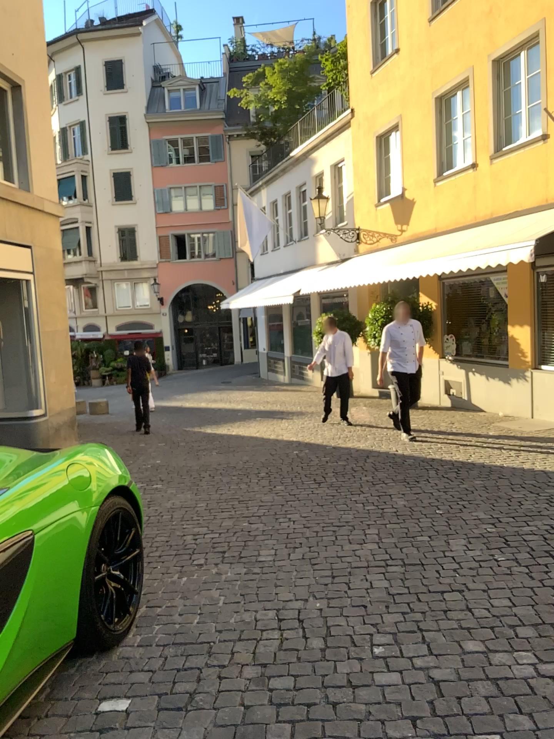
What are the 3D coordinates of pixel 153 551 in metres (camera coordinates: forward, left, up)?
(4.15, 0.83, -1.28)

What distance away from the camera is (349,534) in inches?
166

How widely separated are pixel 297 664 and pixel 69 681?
0.95m

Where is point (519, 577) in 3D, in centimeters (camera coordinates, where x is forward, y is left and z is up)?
(325, -129, -114)

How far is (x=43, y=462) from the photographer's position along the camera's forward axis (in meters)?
2.67

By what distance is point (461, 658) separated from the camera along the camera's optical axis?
247 centimetres

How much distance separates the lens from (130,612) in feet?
9.91

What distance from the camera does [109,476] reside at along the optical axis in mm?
2707

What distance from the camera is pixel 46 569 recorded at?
2.34 meters

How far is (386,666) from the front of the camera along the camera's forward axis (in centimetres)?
246

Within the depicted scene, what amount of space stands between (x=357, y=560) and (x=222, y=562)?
0.84 meters

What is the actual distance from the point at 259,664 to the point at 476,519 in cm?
220

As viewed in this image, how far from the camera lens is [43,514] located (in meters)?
2.35

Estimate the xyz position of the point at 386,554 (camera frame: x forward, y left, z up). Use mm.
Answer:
(3779, -682, -1185)

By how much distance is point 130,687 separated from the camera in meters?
2.47
